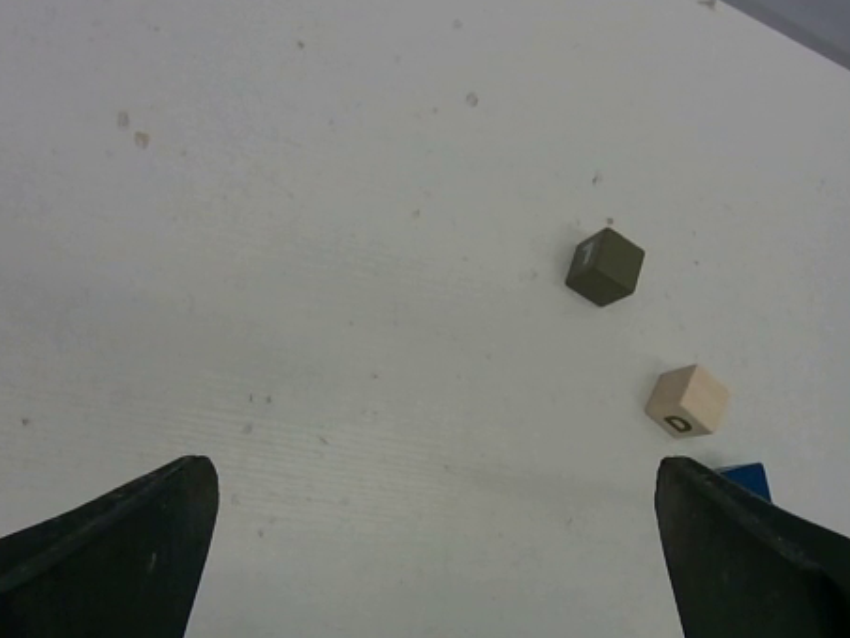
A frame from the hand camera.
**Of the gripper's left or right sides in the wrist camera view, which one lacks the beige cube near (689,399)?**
Left.

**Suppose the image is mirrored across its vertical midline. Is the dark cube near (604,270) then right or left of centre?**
Left.

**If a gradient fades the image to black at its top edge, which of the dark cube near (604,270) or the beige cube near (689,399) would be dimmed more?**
The dark cube.

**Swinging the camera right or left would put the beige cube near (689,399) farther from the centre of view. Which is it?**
Left.

